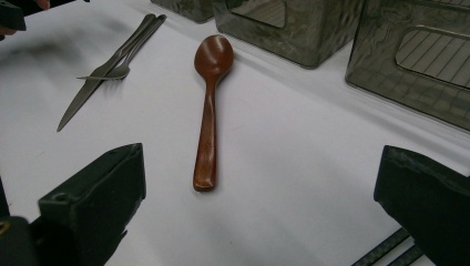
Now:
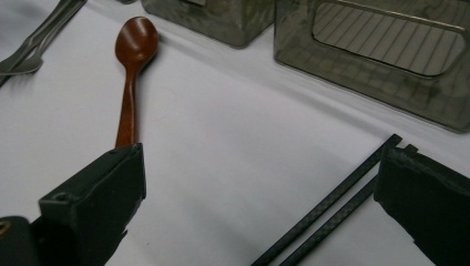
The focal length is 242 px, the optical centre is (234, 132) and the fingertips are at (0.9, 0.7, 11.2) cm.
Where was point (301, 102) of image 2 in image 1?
[375, 123]
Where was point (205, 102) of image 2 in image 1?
[279, 116]
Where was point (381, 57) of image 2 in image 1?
[465, 82]
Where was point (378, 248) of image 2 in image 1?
out of view
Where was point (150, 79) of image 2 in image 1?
[226, 91]
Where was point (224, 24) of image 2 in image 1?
[297, 46]
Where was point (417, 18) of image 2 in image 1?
out of view
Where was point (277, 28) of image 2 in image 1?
[354, 52]
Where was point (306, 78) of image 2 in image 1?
[380, 101]
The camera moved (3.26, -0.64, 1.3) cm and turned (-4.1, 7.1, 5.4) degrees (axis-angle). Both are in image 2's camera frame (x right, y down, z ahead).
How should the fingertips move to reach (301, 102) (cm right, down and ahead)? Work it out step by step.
Match in image 1: (375, 123)
Lens distortion: small
Without the rotation = (375, 123) rotated by (4.1, -7.1, -5.4) degrees = (336, 95)
Disparity in x = 336 − 301 = 35 px
Pixels from centre = 336 − 234 = 102 px
Depth = (focal length × move right − pixels from centre × move ahead) / disparity = (242 × 3.26 − 102 × 1.3) / 35 = (788.92 − 132.6) / 35 = 656.32 / 35 = 18.8 cm
Right of the camera = (x − centre x) × depth / focal length = (301 − 234) × 18.8 / 242 = 5.2 cm
Down from the camera = (y − centre y) × depth / focal length = (102 − 132) × 18.8 / 242 = -2.3 cm
Offset = (right, down, depth) − fingertips = (5.2, -2.3, 18.8) − (0.9, 0.7, 11.2) = (4.3, -3.0, 7.6) cm
If I closed now, would that point be between the fingertips? no
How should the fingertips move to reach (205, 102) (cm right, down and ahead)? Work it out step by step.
Match in image 1: (279, 116)
Lens distortion: small
Without the rotation = (279, 116) rotated by (4.1, -7.1, -5.4) degrees = (246, 96)
Disparity in x = 246 − 205 = 41 px
Pixels from centre = 246 − 234 = 12 px
Depth = (focal length × move right − pixels from centre × move ahead) / disparity = (242 × 3.26 − 12 × 1.3) / 41 = (788.92 − 15.6) / 41 = 773.32 / 41 = 18.9 cm
Right of the camera = (x − centre x) × depth / focal length = (205 − 234) × 18.9 / 242 = -2.3 cm
Down from the camera = (y − centre y) × depth / focal length = (102 − 132) × 18.9 / 242 = -2.3 cm
Offset = (right, down, depth) − fingertips = (-2.3, -2.3, 18.9) − (0.9, 0.7, 11.2) = (-3.2, -3.0, 7.7) cm
If I closed now, would that point be between the fingertips? no
